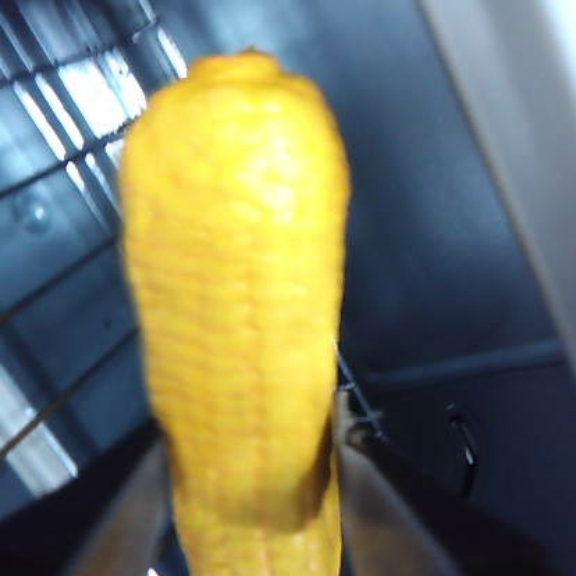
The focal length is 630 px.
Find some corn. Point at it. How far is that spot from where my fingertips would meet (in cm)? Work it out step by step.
Where the fingertips would meet: at (255, 430), depth ~ 13.4 cm
Corn: at (238, 313), depth ~ 9.8 cm
Ahead = object depth - fingertip depth = 9.8 - 13.4 = -3.6 cm
Right of the fingertips ~ -0.3 cm
Down from the fingertips ~ -2.5 cm
Straight-line distance = sqrt(ahead**2 + right**2 + down**2) = sqrt((-3.6)**2 + (-0.3)**2 + (-2.5)**2) = 4.4 cm
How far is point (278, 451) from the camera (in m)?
0.11
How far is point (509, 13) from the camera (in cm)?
8.4
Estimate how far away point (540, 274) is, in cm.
10.1
